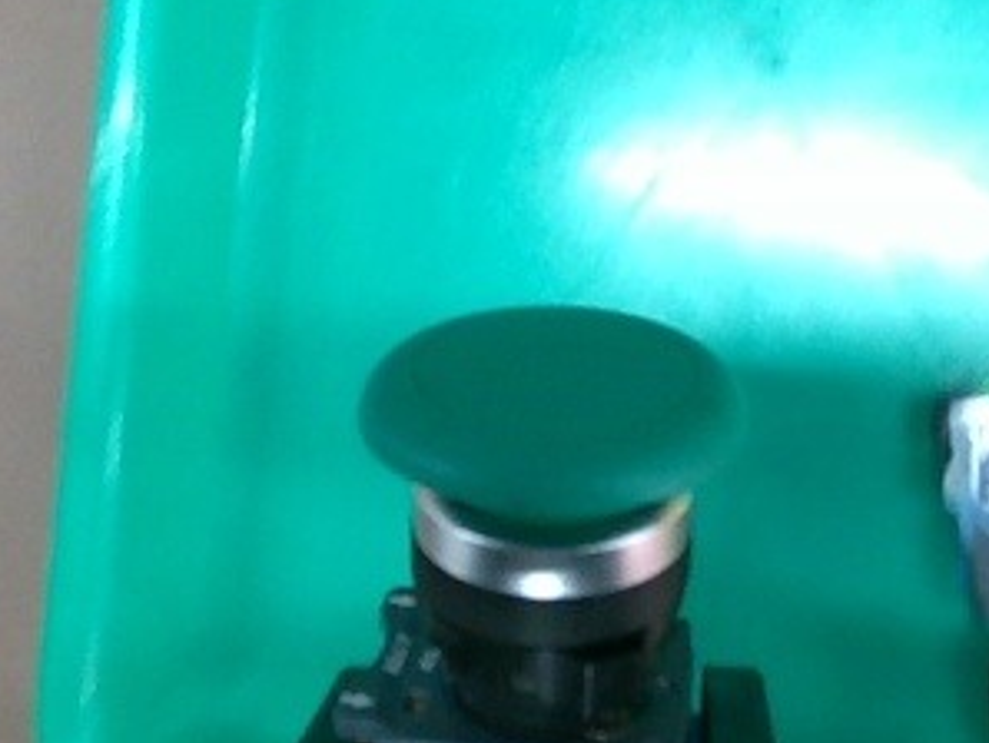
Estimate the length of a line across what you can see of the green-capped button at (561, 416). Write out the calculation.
True size ≈ 4.0 cm
Endpoints: (360, 416), (738, 416)
Size in the image = 738 − 360 = 378 px
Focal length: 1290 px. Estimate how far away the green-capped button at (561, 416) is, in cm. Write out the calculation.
Depth = focal length × true size ÷ size in the image = 1290 × 4.0 ÷ 378 = 13.7 cm
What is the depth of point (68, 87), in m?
0.269
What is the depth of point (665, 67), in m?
0.249
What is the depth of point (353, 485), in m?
0.258
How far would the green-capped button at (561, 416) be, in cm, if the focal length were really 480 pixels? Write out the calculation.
Depth = focal length × true size ÷ size in the image = 480 × 4.0 ÷ 378 = 5.1 cm
